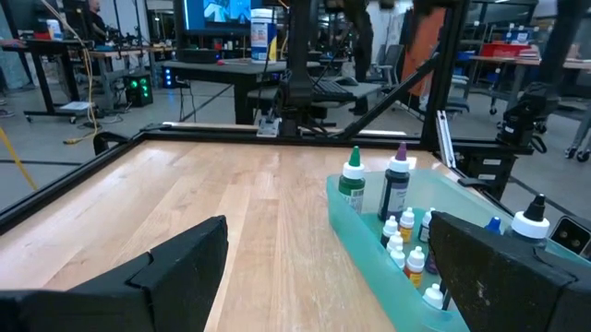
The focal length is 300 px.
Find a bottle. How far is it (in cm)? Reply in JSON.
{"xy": [397, 175], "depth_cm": 40.7}
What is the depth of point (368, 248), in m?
0.316
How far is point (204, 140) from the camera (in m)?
0.761
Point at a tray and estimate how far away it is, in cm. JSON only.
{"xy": [436, 193], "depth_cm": 47.6}
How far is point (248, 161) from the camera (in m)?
0.647
